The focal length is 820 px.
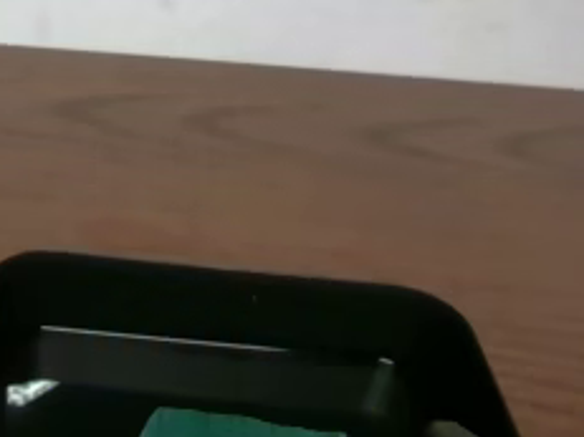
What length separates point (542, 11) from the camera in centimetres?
63.3

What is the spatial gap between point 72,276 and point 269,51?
34.2 cm

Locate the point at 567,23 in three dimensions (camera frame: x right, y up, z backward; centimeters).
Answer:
(19.1, 14.1, -64.1)

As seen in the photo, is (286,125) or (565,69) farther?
(565,69)

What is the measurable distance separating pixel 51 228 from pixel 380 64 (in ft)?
1.049

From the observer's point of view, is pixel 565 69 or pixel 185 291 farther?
pixel 565 69

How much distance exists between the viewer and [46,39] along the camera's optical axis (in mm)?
579

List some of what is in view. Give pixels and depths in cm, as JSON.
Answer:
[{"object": "small rectangular black tray", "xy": [16, 354], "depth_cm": 30.9}]

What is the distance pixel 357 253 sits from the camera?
43.6 centimetres

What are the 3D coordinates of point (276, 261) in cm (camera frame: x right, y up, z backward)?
(-0.9, -2.1, -41.8)

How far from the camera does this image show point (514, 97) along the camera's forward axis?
2.113 ft

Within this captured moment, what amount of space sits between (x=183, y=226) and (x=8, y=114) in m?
0.153

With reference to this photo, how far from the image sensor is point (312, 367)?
34.6 centimetres

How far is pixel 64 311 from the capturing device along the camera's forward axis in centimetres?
32.0

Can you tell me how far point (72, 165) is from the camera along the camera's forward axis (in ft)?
1.490

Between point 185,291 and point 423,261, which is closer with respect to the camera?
point 185,291

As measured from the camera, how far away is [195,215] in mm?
436

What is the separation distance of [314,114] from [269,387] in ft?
0.883
